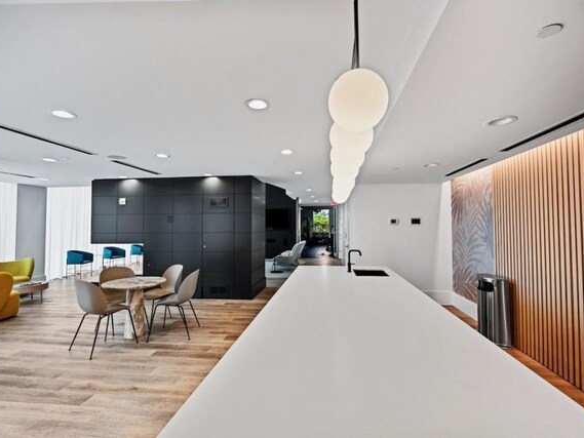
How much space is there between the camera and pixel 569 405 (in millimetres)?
826

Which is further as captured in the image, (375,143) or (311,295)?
(375,143)

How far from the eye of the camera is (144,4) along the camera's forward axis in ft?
4.29

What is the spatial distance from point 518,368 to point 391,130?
6.56ft

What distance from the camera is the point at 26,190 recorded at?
7.57 metres

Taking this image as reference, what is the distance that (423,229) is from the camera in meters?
5.60

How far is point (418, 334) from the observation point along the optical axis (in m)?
1.42

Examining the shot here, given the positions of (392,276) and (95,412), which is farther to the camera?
(392,276)

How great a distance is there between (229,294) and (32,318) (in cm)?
318

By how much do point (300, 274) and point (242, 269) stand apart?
2.95 metres

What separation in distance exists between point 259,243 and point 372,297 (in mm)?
4641

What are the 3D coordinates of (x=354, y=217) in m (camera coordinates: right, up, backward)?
(1.29, 0.02, -5.80)

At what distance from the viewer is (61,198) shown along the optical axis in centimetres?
857

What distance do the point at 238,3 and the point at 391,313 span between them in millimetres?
1861

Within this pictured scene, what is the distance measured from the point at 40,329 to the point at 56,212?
556 cm

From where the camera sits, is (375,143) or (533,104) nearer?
(533,104)

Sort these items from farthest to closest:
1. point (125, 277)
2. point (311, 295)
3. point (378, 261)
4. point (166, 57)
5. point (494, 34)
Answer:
point (378, 261)
point (125, 277)
point (311, 295)
point (166, 57)
point (494, 34)

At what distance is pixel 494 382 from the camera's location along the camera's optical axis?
3.14 ft

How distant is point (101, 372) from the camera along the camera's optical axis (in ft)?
9.62

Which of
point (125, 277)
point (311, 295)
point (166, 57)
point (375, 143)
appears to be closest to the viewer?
point (166, 57)

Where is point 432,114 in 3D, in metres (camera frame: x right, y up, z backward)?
(1.06, 0.78, -2.12)

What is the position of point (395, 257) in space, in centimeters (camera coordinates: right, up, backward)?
(208, -78, -567)

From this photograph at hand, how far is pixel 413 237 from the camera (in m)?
5.63
